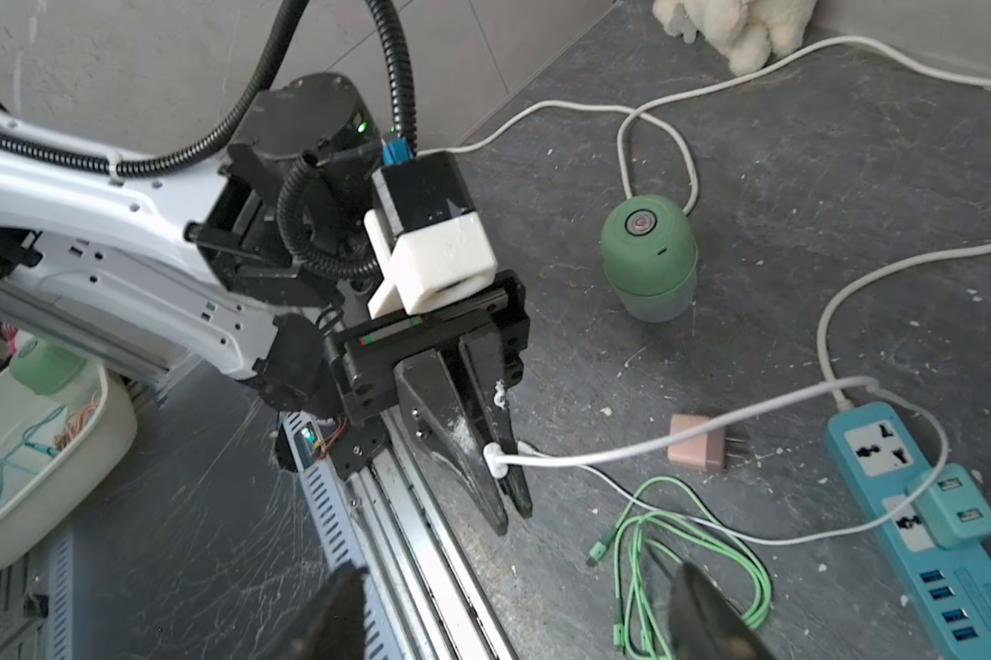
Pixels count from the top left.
For a two-finger grasp, how wide is the mint green grinder at x=649, y=246 in cm? A rough figure will do. Answer in JSON.
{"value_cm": 9}
The length of the mint green grinder at x=649, y=246 is what in cm? A rough figure will do. Answer in JSON.
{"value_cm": 12}
Work out how far the teal power strip is from the camera's viewpoint. Measure in cm. A rough figure will do. Answer in JSON.
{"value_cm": 31}
